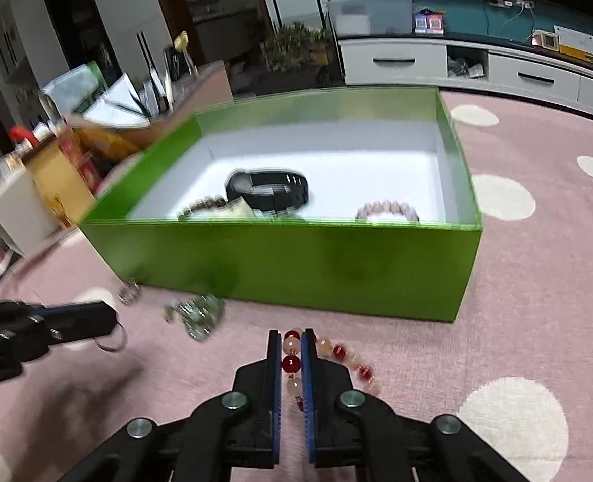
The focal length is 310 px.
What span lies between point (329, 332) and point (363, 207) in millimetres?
118

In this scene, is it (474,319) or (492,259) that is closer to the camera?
(474,319)

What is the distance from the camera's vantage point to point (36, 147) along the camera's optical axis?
11.45 inches

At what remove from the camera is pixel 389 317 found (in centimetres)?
17.6

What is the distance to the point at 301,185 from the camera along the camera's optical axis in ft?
0.857

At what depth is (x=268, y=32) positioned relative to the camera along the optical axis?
1.827 metres

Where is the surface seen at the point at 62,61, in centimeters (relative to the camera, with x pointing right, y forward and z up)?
(-266.9, 235.3, 213.7)

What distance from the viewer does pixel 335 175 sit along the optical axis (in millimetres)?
297

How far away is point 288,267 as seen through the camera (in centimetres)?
16.6

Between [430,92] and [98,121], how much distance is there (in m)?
0.442

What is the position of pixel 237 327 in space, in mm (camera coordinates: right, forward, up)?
(-38, 194, -56)

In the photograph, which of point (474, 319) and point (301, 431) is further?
point (474, 319)

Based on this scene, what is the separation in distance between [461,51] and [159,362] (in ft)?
6.307

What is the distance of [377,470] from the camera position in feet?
0.169

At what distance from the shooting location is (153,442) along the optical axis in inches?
2.34

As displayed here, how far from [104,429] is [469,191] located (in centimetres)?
26.1

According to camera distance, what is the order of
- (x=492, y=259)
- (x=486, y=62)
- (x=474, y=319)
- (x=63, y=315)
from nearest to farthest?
(x=63, y=315) → (x=474, y=319) → (x=492, y=259) → (x=486, y=62)
